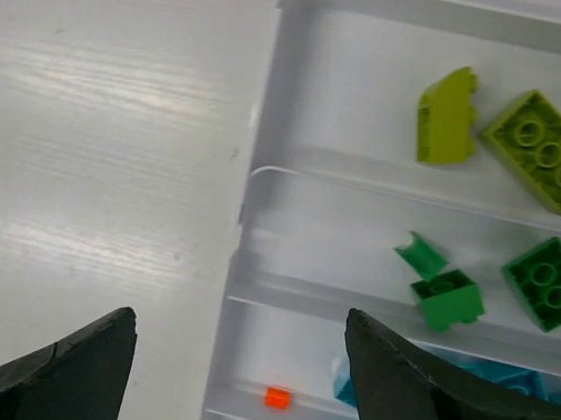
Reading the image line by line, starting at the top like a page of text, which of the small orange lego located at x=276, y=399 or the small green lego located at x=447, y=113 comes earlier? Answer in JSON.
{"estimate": "the small green lego"}
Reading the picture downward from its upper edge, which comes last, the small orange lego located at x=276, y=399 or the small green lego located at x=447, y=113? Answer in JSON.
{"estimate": "the small orange lego"}
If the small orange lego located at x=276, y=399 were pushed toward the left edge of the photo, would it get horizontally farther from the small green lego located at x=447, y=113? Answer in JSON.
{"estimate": "yes"}
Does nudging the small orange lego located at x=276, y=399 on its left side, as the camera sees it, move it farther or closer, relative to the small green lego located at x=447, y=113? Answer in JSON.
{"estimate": "closer"}
